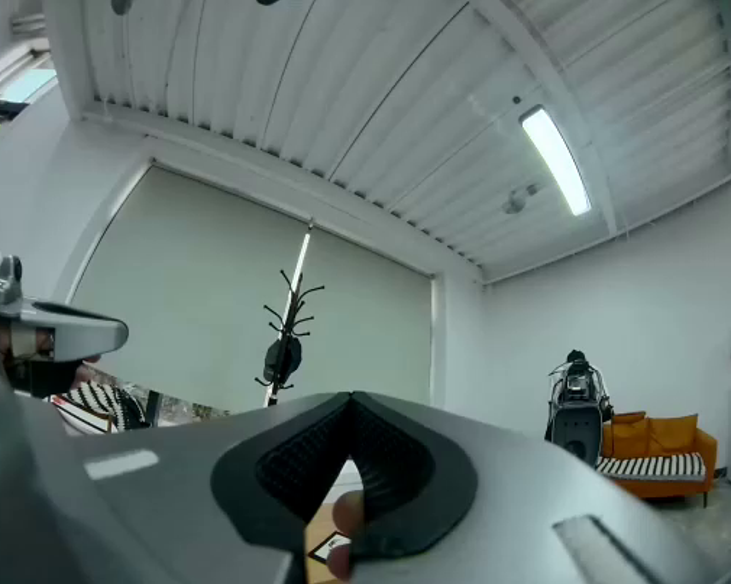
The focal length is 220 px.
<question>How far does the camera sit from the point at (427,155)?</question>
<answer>about 164 centimetres</answer>
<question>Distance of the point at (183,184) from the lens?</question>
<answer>about 152 centimetres</answer>
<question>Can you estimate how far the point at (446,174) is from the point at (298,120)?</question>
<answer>about 136 centimetres</answer>
